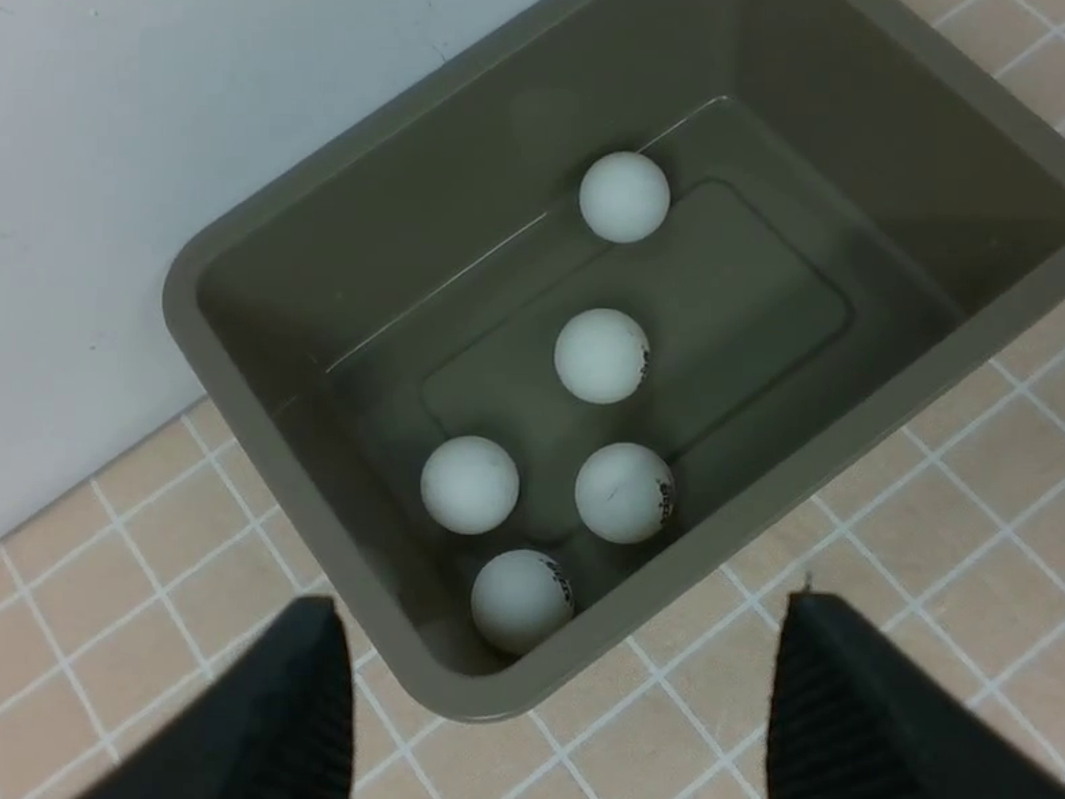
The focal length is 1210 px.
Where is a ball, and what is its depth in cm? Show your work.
Position in the image: (470, 485)
Edges: (440, 524), (499, 445)
Size in pixels = √((499 - 440)² + (524 - 445)²) = 99 px
Real size ≈ 3.9 cm
Distance from the camera = focal length · real size / size in pixels = 1210 · 3.9 / 99 = 47.7 cm
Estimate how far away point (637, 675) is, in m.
0.47
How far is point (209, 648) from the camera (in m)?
0.50
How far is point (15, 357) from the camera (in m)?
0.47
